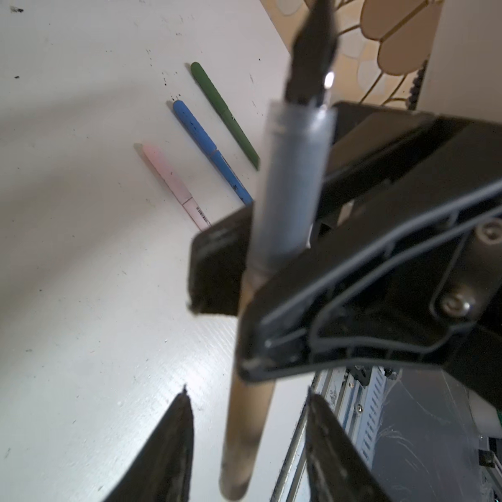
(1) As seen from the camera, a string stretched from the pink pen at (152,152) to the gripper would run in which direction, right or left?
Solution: right
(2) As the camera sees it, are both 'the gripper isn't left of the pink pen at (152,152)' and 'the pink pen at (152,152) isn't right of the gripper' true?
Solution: yes
